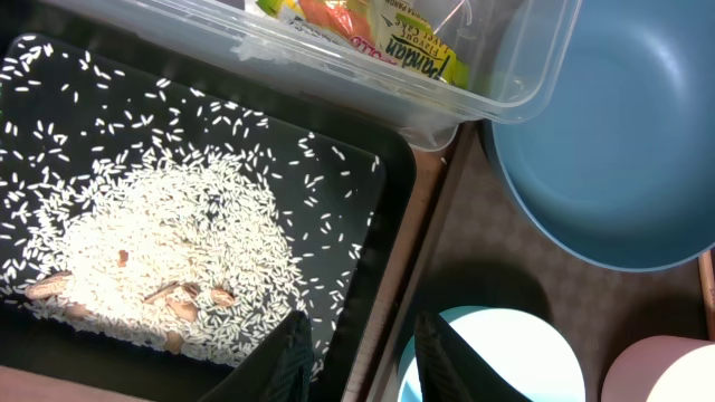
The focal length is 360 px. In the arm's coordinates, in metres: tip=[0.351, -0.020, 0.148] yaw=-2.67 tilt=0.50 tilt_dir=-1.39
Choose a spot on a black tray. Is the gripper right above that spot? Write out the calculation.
Black tray: at (46, 350)
Where the gripper would land: (323, 254)
Gap right in the image ≈ -0.166 m
Gap up in the image ≈ -0.055 m
Image right, in the arm's axes = (cos(yaw), sin(yaw)) = (cos(-2.67), sin(-2.67)) = (-0.891, -0.454)
Image up, in the arm's axes = (-sin(yaw), cos(yaw)) = (0.454, -0.891)
Move = gap right × image right + gap up × image up = -0.166 × (-0.891, -0.454) + (-0.055) × (0.454, -0.891) = (0.123, 0.124) m
Target = tip + move = (0.351, -0.020) + (0.123, 0.124) = (0.474, 0.104) m
Distance to move = √(0.123² + 0.124²) = 0.175 m
Lined up (within 0.02 m)? 0.175 ≥ 0.02, so no
